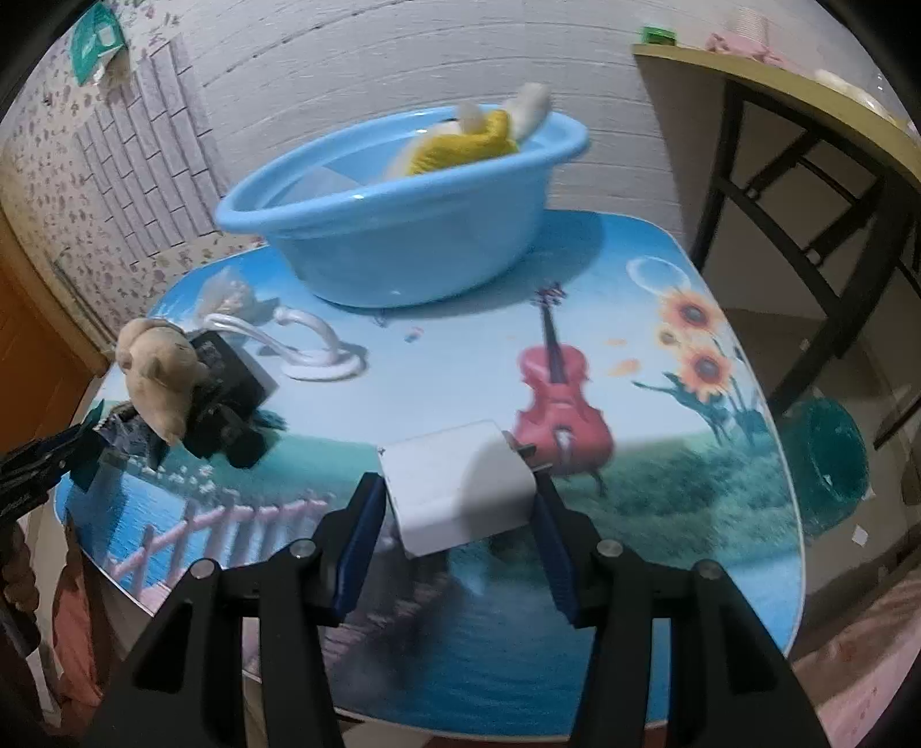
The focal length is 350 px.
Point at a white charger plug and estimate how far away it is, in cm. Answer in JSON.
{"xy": [458, 488], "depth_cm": 10.4}
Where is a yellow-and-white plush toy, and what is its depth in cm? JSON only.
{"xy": [467, 144], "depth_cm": 11.9}
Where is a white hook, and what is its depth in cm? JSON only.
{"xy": [327, 362], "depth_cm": 19.0}
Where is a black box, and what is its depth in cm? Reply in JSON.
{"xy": [229, 368], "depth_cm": 17.9}
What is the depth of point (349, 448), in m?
0.163
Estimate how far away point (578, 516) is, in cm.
8.8
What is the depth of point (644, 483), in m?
0.132
